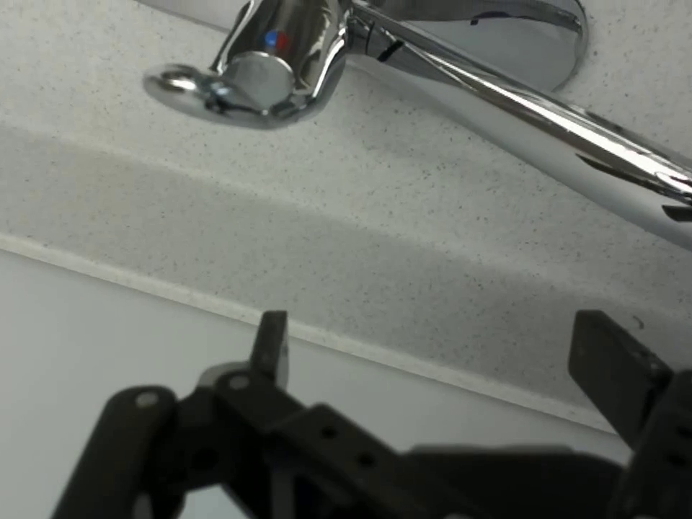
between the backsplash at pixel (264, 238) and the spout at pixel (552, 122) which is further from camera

backsplash

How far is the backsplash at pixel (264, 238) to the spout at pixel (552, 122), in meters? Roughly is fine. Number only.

0.19

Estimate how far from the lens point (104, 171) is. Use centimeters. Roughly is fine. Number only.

34

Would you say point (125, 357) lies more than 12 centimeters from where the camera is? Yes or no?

Yes

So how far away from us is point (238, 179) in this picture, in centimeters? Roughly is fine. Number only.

36

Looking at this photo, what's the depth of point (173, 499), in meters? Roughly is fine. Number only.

0.11

